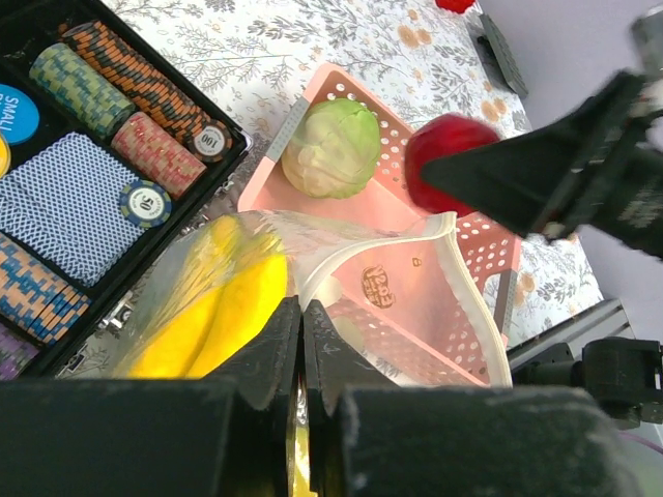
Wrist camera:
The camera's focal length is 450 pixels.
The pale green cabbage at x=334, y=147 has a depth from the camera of 15.1 in.
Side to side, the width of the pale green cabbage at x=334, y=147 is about 3.1 in.
